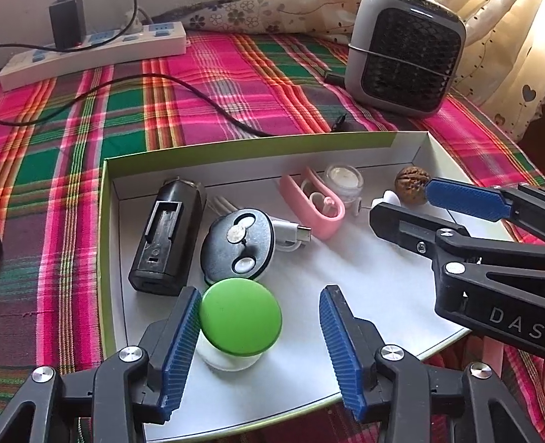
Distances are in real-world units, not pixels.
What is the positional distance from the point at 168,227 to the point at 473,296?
137 mm

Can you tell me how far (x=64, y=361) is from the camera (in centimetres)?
11.7

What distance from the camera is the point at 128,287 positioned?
0.146 metres

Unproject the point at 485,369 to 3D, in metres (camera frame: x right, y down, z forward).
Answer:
(0.060, 0.041, 0.064)

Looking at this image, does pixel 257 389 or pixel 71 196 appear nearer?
pixel 257 389

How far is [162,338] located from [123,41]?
36.0 centimetres

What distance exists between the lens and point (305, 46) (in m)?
0.406

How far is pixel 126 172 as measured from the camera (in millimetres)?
165

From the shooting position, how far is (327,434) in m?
0.119

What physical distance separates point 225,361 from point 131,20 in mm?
381

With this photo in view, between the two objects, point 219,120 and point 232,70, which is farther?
point 232,70

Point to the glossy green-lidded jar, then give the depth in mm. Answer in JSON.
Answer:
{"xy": [240, 317], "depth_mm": 115}

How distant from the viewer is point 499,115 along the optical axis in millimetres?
704

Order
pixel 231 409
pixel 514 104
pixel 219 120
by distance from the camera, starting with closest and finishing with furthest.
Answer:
pixel 231 409
pixel 219 120
pixel 514 104

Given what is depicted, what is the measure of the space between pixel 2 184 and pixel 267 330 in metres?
0.226

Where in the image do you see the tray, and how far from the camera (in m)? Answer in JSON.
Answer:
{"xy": [260, 154], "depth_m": 0.191}

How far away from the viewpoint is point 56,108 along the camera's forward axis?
0.239 metres

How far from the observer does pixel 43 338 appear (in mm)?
120

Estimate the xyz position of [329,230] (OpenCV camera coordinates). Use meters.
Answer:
(0.033, 0.005, 0.180)
